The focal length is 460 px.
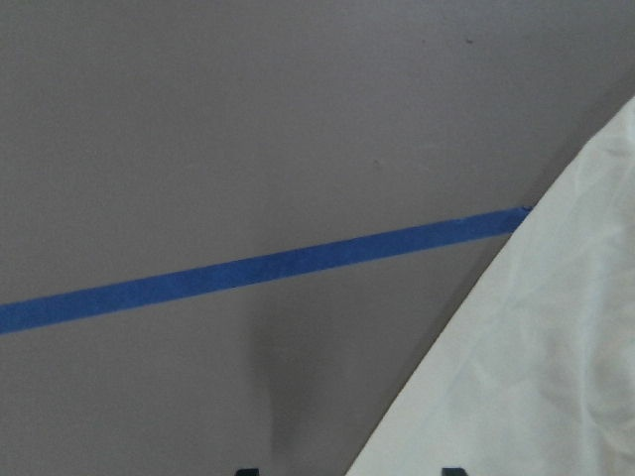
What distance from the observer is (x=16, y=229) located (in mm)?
159

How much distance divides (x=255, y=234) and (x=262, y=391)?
0.188ft

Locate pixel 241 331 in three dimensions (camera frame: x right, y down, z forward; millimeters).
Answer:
(-28, 33, 168)

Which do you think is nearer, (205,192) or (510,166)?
(205,192)

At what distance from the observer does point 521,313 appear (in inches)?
7.17

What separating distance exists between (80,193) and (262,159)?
0.066m

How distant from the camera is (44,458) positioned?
0.502 ft

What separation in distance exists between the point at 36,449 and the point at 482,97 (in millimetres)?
213

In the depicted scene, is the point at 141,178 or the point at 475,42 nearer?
the point at 141,178

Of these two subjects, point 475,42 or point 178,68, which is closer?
point 178,68

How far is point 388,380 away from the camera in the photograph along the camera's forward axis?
0.175 m

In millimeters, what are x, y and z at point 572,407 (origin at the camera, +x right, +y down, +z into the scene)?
(101, 66, 182)

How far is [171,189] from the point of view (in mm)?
170

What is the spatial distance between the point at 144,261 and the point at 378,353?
93 millimetres

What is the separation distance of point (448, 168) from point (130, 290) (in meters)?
0.131

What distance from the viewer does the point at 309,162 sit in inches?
7.06

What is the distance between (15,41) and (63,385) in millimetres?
124

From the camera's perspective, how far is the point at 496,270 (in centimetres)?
18.3

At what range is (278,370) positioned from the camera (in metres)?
0.169

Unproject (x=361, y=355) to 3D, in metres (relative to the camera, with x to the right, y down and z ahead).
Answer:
(0.017, 0.044, 0.175)

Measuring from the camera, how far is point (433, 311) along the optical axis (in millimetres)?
181
